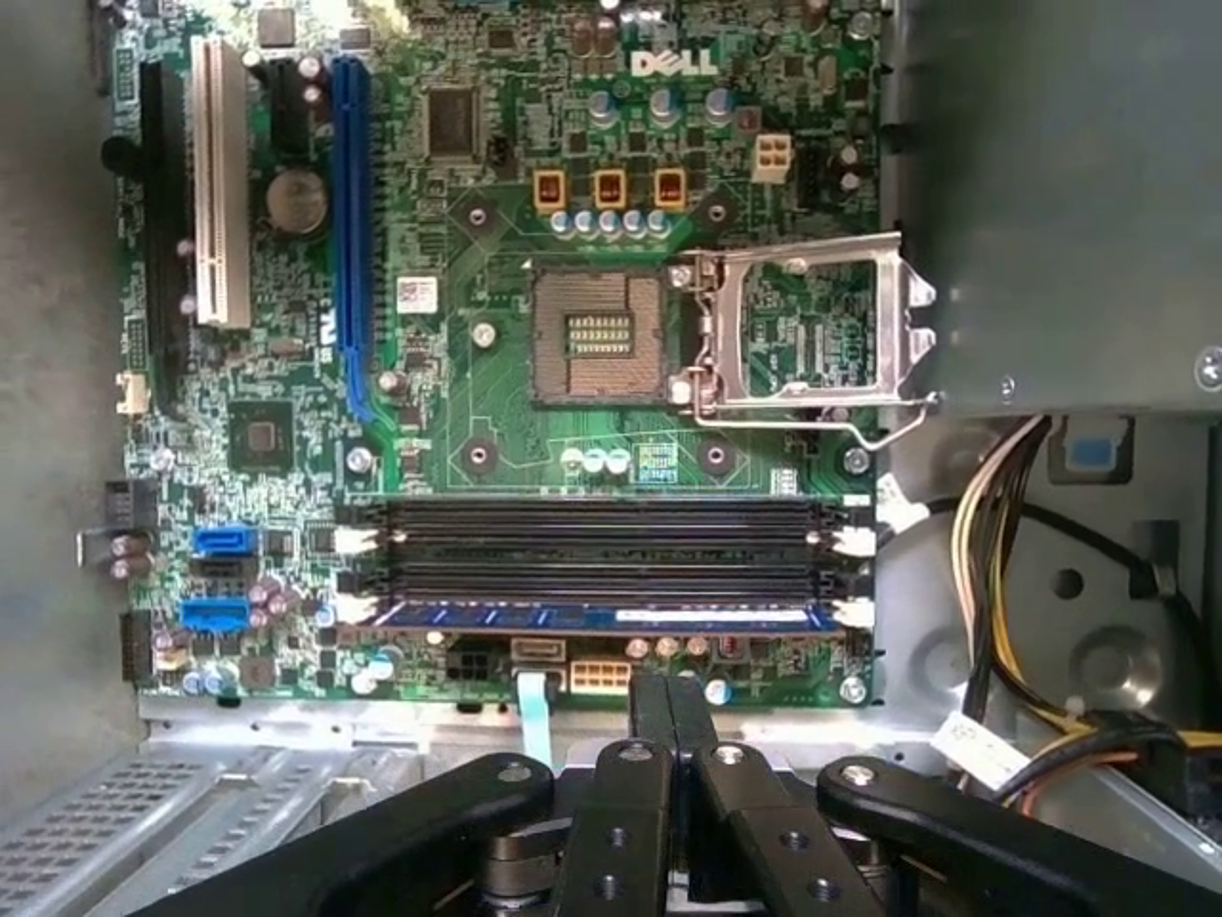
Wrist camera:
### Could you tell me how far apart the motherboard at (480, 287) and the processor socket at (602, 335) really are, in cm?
Roughly 4.2 centimetres.

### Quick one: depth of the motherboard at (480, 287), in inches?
Roughly 9.4 inches.

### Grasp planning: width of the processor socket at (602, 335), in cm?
Roughly 4.0 centimetres.

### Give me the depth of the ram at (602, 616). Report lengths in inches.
Roughly 8.6 inches.

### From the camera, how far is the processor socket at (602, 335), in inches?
Roughly 9.3 inches.

